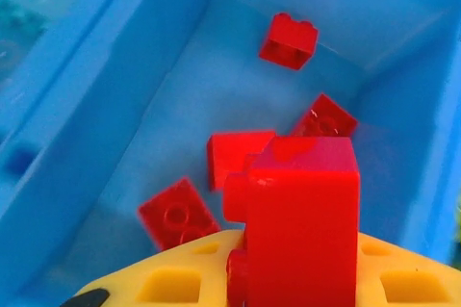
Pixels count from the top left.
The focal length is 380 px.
Suppose a radar at the camera lens pinged once. Would the echo off the held red brick at (305,226) arrive before the echo off the sorted red bricks? yes
Sweeping a ruler's edge bottom-to-top across the picture, which object does it meet first, the held red brick at (305,226) or the sorted red bricks? the held red brick
If a loop walks image rows from top to bottom, which of the sorted red bricks or the held red brick at (305,226) does it hit last? the held red brick
For the held red brick at (305,226) and the sorted red bricks to be equally far from the camera by moving only the sorted red bricks, should the sorted red bricks go toward the camera or away from the camera? toward the camera
Suppose the image were accidentally flipped top-to-bottom. On which side of centre would the held red brick at (305,226) then be, right or left? right
